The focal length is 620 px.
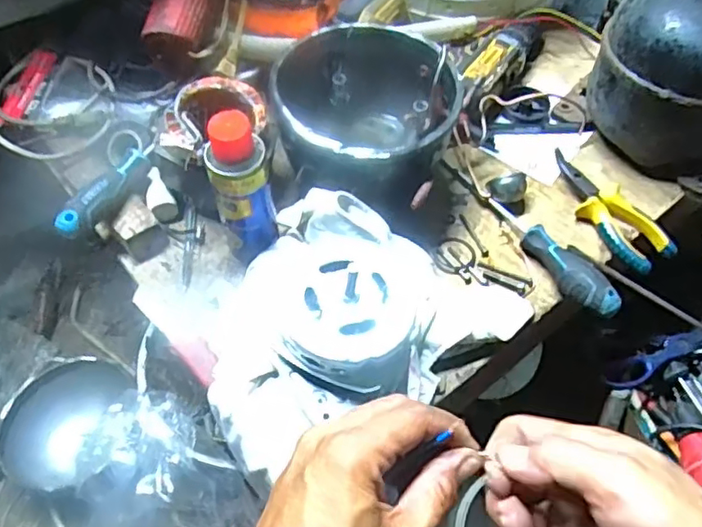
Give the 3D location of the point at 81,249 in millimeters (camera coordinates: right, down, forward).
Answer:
(-443, -22, 1019)

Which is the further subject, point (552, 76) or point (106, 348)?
point (106, 348)

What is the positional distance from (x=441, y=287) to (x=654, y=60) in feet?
0.96

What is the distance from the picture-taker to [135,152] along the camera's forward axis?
62.7cm

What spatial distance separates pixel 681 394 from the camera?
76.1 cm

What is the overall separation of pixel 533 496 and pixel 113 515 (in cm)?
50.2

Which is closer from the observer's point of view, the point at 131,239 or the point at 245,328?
the point at 245,328

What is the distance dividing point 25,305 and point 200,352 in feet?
1.75

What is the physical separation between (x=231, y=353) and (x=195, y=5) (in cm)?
38.2

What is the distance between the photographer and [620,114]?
637mm

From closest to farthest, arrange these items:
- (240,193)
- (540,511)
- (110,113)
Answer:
(540,511) < (240,193) < (110,113)

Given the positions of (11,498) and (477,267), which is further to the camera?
(11,498)

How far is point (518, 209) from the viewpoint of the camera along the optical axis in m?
0.67

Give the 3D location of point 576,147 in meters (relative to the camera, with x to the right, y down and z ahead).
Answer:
(0.259, -0.133, 0.711)

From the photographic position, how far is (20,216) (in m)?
0.99

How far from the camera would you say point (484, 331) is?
1.805ft

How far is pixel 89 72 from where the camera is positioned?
0.69m

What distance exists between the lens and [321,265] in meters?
0.51

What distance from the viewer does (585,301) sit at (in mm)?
572

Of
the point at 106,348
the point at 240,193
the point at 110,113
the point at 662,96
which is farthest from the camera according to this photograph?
the point at 106,348

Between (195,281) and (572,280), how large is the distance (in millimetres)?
362

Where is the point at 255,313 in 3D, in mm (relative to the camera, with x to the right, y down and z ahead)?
(-81, 43, 526)

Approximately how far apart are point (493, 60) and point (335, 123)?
19.9 cm
